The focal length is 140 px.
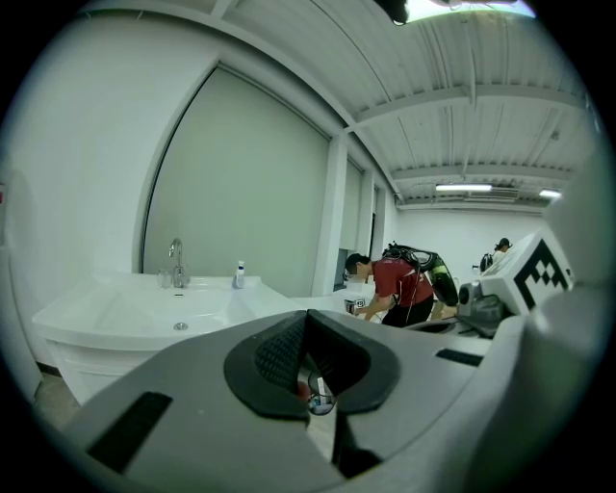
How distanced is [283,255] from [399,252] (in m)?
1.00

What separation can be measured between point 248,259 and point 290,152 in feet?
3.49

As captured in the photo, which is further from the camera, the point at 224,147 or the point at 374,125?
the point at 374,125

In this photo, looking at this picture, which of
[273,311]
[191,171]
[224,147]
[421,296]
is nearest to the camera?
[273,311]

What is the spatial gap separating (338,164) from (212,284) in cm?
173.8

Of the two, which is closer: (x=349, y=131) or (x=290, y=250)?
(x=290, y=250)

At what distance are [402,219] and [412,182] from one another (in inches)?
45.45

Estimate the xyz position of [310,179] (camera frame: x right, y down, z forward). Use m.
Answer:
(0.045, -0.696, 1.485)

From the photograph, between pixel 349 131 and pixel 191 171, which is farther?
pixel 349 131

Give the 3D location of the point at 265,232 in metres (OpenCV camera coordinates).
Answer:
(-0.335, -0.095, 1.156)

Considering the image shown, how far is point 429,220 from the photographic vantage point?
10.294ft

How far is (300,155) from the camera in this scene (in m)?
1.36

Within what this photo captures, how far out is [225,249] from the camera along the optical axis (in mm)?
942

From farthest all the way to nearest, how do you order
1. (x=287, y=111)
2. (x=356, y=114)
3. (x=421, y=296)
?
(x=356, y=114), (x=287, y=111), (x=421, y=296)

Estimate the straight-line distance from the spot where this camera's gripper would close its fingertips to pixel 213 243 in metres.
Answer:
0.99

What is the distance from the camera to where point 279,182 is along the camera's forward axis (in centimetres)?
121.5

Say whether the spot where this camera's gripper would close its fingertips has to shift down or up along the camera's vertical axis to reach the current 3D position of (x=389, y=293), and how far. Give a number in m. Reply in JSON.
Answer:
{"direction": "down", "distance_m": 0.297}

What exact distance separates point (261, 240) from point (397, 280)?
111.5 centimetres

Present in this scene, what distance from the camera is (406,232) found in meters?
3.50

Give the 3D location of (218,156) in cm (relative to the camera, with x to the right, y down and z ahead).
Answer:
(-60.7, -61.1, 83.2)

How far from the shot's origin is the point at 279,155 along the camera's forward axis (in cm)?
118.6

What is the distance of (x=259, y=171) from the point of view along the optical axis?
1.07m

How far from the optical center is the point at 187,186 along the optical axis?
0.72 metres

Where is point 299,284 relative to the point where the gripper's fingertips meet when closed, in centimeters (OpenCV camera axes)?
(-7.5, 36.8, 137.0)

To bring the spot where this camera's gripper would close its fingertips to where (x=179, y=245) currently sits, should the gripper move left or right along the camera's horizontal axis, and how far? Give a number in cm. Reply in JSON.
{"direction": "left", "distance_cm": 59.7}

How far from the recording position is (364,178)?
7.918 ft

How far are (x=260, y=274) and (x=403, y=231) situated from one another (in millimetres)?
3928
